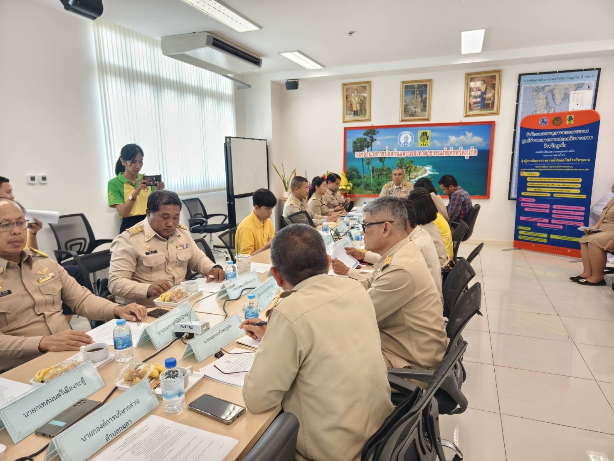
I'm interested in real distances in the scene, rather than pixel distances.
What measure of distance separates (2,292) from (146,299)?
76 centimetres

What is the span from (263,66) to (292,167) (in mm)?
2247

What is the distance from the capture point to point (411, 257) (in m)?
1.88

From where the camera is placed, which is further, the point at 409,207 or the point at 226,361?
the point at 409,207

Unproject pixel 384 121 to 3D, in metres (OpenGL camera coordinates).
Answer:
(1.56, 2.18, -7.43)

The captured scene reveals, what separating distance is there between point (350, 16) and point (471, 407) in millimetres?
4327

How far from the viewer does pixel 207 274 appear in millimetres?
2719

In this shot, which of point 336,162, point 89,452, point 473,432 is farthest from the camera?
point 336,162

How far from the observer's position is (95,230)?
468 centimetres

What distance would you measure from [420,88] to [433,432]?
6.85 m

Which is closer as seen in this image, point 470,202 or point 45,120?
point 45,120

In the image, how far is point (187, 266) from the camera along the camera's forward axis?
2840 mm

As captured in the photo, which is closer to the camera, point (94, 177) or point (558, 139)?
point (94, 177)

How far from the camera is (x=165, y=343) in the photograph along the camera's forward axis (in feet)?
5.58

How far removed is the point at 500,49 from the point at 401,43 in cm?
180

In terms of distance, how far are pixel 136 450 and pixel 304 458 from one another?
0.52 metres

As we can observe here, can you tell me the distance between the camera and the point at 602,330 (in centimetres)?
348

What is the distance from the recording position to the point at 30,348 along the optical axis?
1.66m

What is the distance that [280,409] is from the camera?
50.1 inches

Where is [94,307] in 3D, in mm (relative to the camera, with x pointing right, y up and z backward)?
(-1196, -431, -2082)

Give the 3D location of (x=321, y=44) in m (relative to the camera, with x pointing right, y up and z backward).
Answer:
(0.21, 2.80, -5.57)

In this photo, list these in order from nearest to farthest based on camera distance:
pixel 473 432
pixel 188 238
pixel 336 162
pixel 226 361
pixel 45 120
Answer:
pixel 226 361 < pixel 473 432 < pixel 188 238 < pixel 45 120 < pixel 336 162

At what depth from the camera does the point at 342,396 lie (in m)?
1.14
